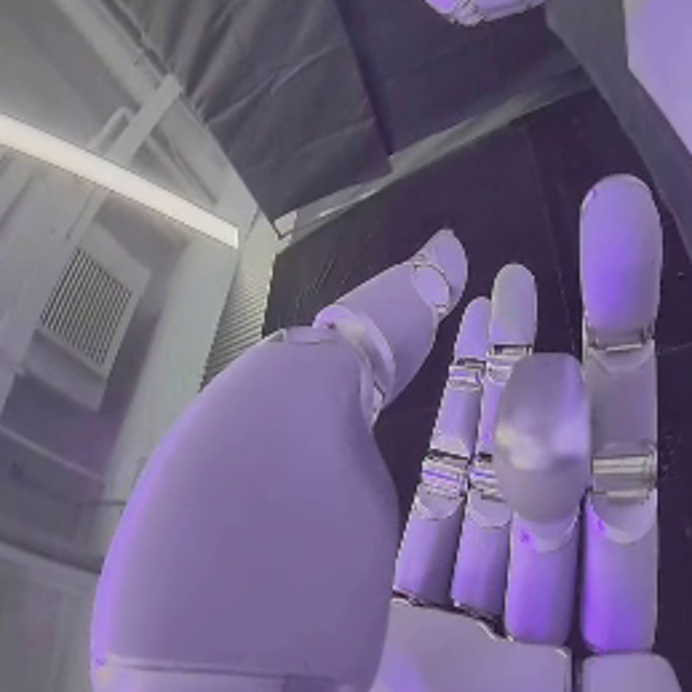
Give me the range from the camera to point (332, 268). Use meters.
1.255 m from the camera.

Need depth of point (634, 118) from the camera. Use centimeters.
Roughly 28.8 cm from the viewpoint.

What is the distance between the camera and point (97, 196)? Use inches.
Close to 54.4 in.

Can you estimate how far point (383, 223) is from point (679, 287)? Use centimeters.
Estimated: 86.4 cm.

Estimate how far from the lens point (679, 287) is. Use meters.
Approximately 0.564 m.

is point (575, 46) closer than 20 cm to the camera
no

